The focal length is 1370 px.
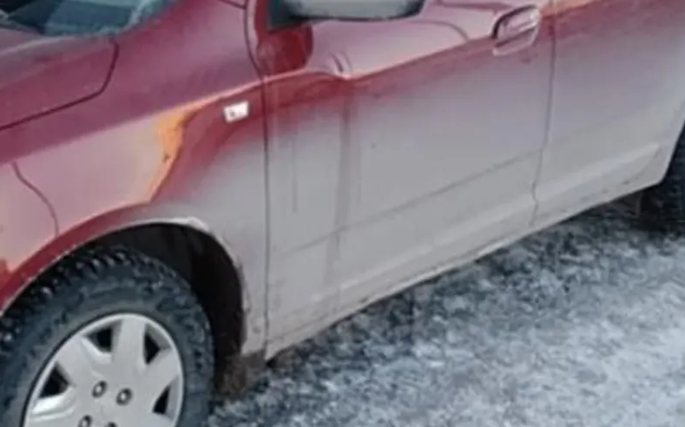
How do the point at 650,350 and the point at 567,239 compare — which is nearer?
the point at 650,350

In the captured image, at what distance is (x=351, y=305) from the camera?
11.7 ft

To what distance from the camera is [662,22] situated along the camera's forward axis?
4.37 meters

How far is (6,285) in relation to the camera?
8.58 feet

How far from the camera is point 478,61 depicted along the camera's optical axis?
3663mm

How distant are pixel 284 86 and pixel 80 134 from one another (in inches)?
23.0

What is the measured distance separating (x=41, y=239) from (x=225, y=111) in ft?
1.83

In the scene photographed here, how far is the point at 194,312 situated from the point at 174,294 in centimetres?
8

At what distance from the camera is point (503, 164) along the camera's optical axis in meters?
3.87

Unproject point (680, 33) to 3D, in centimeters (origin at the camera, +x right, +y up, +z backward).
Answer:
(105, 57, -447)

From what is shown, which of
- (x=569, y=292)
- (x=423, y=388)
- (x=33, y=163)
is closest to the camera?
(x=33, y=163)

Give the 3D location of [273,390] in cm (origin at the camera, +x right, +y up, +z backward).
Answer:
(-19, -48, -373)

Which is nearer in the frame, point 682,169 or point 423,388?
point 423,388

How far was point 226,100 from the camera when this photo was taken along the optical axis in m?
3.00

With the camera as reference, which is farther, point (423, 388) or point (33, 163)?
point (423, 388)

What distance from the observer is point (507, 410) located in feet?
12.2

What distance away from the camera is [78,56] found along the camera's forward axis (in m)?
2.80

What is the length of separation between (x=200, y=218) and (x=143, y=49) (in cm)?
39

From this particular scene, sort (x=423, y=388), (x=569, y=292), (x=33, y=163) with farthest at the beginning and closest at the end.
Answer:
1. (x=569, y=292)
2. (x=423, y=388)
3. (x=33, y=163)

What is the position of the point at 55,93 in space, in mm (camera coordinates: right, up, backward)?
(-577, 241, -2713)

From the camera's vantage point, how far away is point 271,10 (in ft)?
10.2

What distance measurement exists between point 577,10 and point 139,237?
5.30 feet

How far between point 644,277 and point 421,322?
0.87 metres
